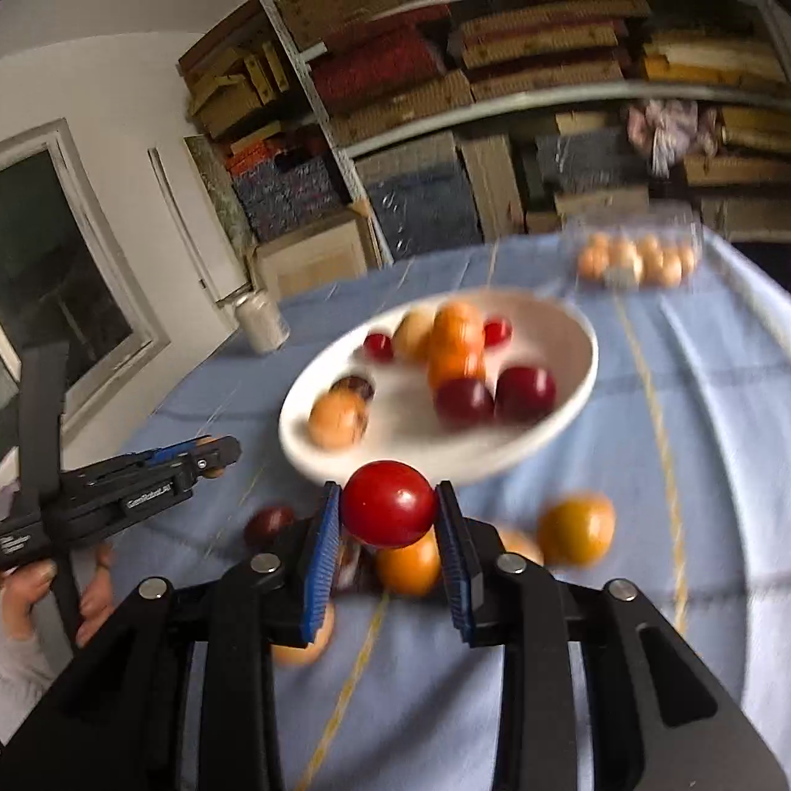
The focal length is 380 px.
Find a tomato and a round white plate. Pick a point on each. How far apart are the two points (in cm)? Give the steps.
Tomato: at (386, 498), depth ≈ 11.5 cm
Round white plate: at (555, 339), depth ≈ 28.6 cm
Difference in the image plane ≈ 16.3 cm
Depth difference = 28.6 − 11.5 = 17.1 cm
Distance = √(difference in the image plane² + depth difference²) = √(16.3² + 17.1²) = 23.6 cm
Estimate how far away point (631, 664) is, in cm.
4.3
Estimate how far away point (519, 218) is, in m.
1.19
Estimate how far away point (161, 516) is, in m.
0.32
